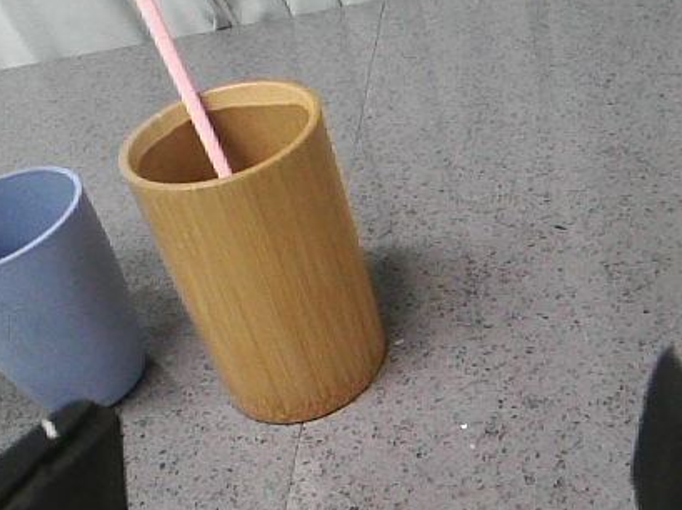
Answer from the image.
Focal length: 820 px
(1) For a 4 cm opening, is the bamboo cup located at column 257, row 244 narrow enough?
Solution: No
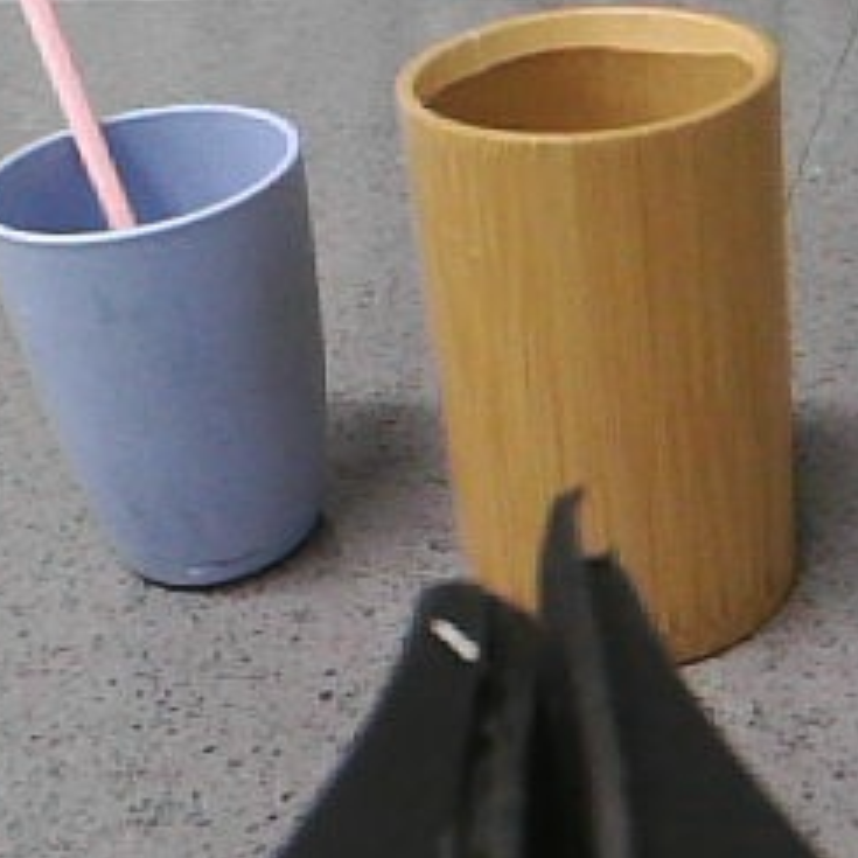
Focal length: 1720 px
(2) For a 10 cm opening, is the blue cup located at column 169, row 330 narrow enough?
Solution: Yes
